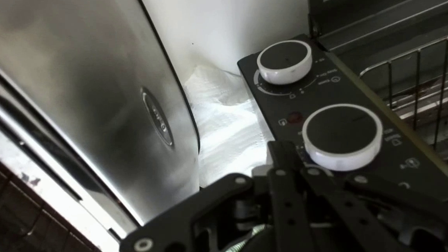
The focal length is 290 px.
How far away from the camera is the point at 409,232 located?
0.102 m

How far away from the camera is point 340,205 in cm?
9.5

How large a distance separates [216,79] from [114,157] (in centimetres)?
17.4

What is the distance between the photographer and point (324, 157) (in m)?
0.154

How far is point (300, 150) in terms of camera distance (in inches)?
7.03

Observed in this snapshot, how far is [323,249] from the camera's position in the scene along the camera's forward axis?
0.084m

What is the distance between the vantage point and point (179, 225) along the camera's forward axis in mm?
93

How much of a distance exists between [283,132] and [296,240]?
12.1 cm

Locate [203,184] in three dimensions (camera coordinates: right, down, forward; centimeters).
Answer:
(-2.6, 7.5, 37.2)

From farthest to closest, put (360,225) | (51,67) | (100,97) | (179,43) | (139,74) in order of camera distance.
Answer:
(179,43) → (139,74) → (100,97) → (51,67) → (360,225)

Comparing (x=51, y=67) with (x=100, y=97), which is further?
(x=100, y=97)

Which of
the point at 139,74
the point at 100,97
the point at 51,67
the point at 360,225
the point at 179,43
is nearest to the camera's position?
the point at 360,225

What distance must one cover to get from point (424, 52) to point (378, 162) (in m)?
0.130

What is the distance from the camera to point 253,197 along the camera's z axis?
0.120 meters

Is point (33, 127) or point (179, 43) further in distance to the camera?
point (179, 43)

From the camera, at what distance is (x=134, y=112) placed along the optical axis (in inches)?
5.98

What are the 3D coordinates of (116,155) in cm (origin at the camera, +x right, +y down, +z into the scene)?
(-4.8, 1.3, 12.9)

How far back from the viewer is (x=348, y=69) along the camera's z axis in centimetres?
22.1

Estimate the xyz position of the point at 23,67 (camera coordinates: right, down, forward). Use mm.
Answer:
(-66, -19, 96)

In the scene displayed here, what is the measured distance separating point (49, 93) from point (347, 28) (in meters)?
0.250

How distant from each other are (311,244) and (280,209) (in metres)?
0.019

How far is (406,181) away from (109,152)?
146mm
